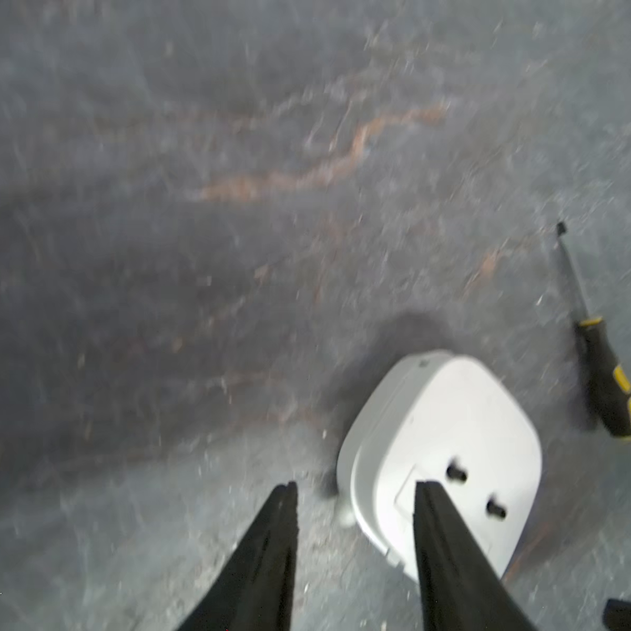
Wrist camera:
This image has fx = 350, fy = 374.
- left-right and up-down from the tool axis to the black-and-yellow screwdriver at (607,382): right by 18.6 centimetres / down by 7.3 centimetres
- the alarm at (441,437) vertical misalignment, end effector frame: down by 3.4 centimetres
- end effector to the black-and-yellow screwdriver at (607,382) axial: 14.2 centimetres
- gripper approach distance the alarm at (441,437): 5.5 centimetres
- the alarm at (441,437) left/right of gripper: right
